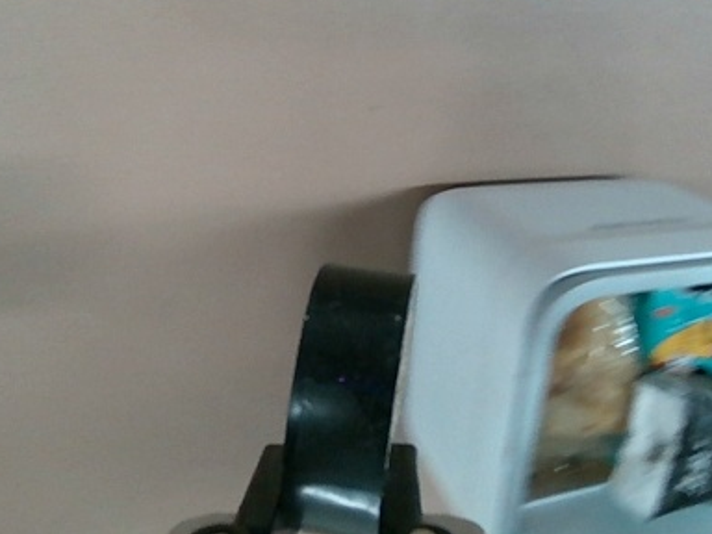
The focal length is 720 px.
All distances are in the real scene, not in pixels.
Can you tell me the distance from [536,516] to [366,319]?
0.681 ft

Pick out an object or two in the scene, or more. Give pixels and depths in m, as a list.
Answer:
- small glossy black tape-like roll (343, 399): 0.132 m

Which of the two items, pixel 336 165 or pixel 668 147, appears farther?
pixel 668 147

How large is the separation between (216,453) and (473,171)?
190 millimetres

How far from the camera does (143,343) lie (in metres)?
0.330

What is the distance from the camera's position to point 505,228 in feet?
0.941

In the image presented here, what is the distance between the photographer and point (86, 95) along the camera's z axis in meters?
0.282

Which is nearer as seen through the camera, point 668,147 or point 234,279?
point 234,279

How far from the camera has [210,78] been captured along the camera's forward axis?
11.53 inches

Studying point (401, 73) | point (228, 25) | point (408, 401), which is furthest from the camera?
point (408, 401)

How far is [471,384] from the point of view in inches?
11.22

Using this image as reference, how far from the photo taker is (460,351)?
293 millimetres

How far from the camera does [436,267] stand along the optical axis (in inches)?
12.31

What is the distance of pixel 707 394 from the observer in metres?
0.265

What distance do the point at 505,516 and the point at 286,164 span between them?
0.171m

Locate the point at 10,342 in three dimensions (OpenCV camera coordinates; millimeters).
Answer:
(-147, 32, 311)

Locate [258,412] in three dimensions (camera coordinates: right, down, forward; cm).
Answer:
(-4.8, 7.3, 36.3)

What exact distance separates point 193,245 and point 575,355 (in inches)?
6.61
